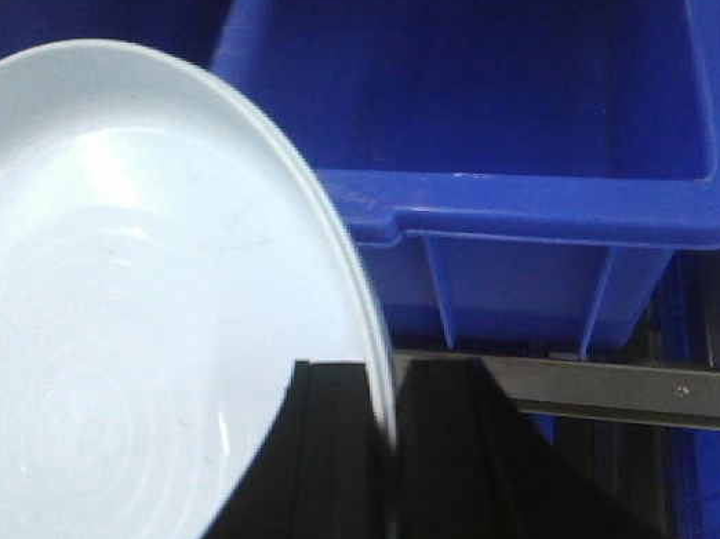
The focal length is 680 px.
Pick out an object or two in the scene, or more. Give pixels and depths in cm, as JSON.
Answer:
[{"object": "plate", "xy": [124, 331], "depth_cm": 15.6}, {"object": "blue bin", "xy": [523, 97], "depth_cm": 45.8}]

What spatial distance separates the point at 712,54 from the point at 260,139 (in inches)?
7.32

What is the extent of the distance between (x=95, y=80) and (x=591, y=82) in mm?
381

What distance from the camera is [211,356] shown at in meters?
0.145

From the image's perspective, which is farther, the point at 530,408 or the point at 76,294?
the point at 530,408

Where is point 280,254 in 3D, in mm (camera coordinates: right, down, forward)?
(-16, -3, 138)

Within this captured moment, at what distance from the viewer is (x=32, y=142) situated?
0.544ft

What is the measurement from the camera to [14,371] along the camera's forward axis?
16.6cm

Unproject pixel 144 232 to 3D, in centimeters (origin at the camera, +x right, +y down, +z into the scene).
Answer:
(-4.9, -0.9, 15.6)

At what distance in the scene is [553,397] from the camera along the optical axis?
1.272 ft

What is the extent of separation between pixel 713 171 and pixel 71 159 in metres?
0.189

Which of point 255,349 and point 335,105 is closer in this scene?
point 255,349

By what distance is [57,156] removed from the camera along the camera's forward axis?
0.542ft

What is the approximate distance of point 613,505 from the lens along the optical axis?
7.6 centimetres

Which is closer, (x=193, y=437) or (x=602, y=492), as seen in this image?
(x=602, y=492)

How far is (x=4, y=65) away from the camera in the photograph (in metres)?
0.150

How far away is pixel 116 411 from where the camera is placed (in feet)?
0.506

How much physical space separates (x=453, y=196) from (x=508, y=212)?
20mm
